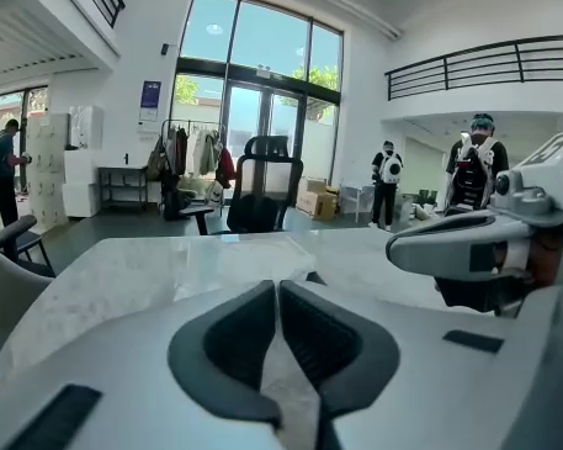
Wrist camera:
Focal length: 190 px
### how far the spot at x=393, y=101 from the spot at x=408, y=47
In feet, please.
4.9ft

### So which is further, the spot at x=408, y=47 or the spot at x=150, y=84?
the spot at x=408, y=47

### The spot at x=244, y=130 vs the spot at x=201, y=233, which is nearer the lens?
the spot at x=201, y=233

### What is the depth value of the spot at x=380, y=148 (feet)?
13.5ft

### distance from camera to the spot at x=219, y=151 (feet)?
9.3ft

